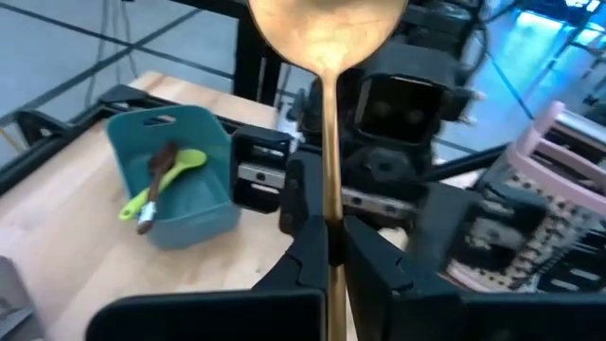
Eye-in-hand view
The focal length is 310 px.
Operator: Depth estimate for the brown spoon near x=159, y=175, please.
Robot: about 41.3 cm
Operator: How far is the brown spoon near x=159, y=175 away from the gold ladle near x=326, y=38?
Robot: about 36.8 cm
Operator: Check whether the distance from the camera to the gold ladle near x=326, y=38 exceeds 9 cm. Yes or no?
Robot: yes
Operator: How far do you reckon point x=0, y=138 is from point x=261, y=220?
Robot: about 173.3 cm
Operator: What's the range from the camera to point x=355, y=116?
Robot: about 18.7 cm
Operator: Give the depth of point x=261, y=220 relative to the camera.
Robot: about 44.9 cm
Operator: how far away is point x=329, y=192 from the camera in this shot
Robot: about 10.3 cm
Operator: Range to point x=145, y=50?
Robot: about 235.3 cm
